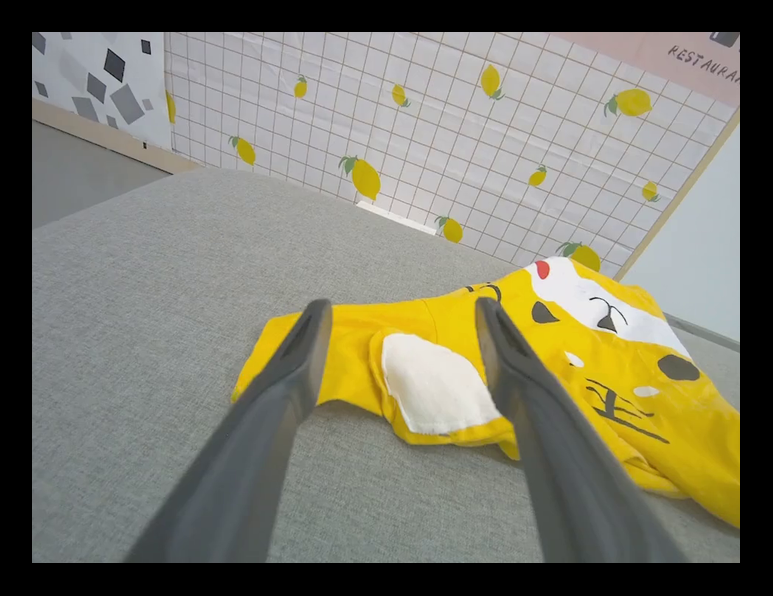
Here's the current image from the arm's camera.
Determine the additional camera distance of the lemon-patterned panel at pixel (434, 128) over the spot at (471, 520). about 0.627 metres
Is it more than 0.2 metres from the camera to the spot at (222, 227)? yes
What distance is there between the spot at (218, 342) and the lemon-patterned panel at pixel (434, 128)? about 0.746 metres
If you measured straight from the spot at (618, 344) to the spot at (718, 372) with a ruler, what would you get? about 0.141 metres
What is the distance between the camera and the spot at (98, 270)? about 0.249 metres
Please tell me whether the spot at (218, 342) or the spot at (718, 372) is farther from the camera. the spot at (718, 372)
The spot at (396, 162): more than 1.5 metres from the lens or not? no
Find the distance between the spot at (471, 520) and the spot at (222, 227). about 0.295 metres
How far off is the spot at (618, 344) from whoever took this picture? about 0.311 metres
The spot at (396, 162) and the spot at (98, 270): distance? about 0.731 metres
